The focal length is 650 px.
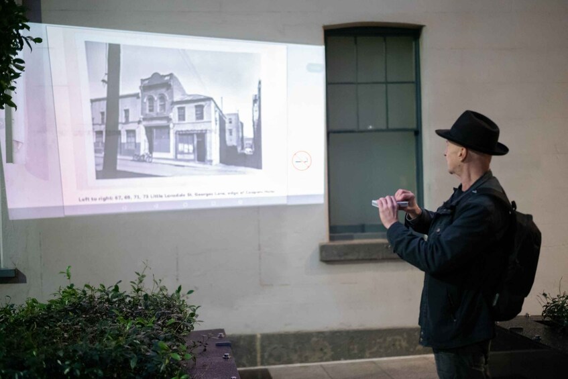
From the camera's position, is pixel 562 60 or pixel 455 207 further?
pixel 562 60

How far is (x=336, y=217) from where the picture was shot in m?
7.02

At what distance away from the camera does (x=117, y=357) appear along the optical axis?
2893mm

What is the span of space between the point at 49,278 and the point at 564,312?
15.2 ft

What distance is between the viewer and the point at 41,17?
6246 mm

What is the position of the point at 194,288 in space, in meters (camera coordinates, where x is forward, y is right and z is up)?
(6.52, -0.90, -0.99)

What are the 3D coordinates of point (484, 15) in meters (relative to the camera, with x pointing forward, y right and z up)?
(6.87, 2.12, 1.84)

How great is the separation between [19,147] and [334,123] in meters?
3.18

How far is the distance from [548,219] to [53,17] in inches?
215

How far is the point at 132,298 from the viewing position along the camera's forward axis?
412 cm

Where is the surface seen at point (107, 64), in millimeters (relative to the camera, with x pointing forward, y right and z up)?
(6418, -1739, 1237)

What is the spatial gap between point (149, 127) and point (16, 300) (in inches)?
83.4

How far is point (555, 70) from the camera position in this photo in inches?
274

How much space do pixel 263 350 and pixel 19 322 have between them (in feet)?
11.5

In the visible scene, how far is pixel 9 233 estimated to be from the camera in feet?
20.7

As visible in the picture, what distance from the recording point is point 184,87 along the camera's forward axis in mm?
6566

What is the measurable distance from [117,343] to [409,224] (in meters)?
1.80

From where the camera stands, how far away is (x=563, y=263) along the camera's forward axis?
6992 millimetres

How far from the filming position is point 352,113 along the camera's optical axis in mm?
6996

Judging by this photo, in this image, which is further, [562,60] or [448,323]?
[562,60]

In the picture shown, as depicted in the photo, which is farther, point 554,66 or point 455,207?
point 554,66
